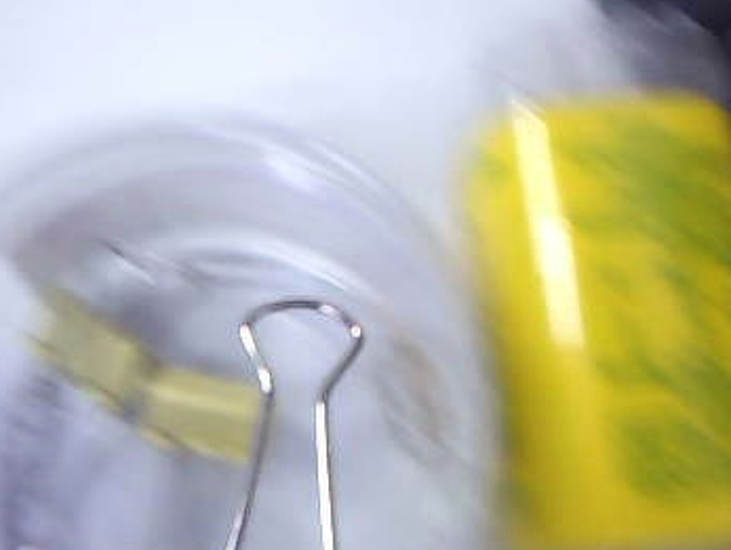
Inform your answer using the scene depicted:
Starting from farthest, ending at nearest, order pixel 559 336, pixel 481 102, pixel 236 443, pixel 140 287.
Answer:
pixel 481 102 → pixel 140 287 → pixel 236 443 → pixel 559 336

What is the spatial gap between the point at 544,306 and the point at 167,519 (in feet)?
0.310

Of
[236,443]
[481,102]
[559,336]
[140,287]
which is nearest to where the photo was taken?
[559,336]

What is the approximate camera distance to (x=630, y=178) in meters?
0.181

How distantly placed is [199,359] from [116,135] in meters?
0.063

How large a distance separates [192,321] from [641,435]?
0.355 feet

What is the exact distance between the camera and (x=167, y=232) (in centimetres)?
23.3

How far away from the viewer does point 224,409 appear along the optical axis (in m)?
0.205

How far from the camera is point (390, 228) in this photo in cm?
23.8

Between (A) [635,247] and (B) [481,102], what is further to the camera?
(B) [481,102]

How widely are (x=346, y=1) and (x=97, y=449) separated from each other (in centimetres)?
13.5

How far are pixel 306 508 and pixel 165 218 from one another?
7.8 centimetres

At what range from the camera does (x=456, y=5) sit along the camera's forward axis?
26.3cm

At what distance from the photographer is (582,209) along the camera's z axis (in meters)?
0.179

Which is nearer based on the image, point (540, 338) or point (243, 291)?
point (540, 338)

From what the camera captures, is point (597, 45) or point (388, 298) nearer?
point (388, 298)

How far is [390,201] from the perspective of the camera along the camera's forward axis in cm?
24.1

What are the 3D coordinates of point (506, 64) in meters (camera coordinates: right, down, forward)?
(0.038, -0.057, 0.258)

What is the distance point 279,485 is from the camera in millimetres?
213

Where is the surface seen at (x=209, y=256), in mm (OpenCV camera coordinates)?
(-38, -5, 232)

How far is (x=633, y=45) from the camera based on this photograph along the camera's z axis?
0.248 m

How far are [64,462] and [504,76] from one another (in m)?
0.147

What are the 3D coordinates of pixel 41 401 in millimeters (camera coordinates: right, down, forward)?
(-73, 28, 216)
